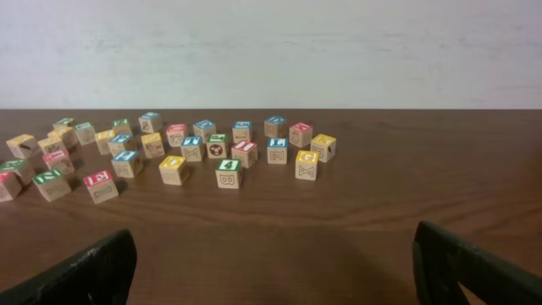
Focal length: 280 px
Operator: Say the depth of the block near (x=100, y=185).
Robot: It's 35.6 centimetres away.
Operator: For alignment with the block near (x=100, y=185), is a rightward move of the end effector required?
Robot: No
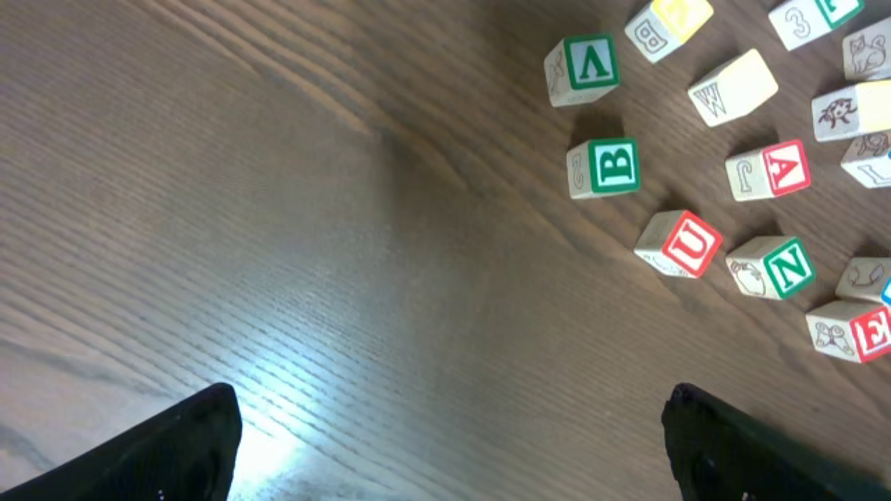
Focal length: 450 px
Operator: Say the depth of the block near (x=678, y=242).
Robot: It's 26.1 centimetres away.
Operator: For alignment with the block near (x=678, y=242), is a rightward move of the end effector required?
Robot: Yes
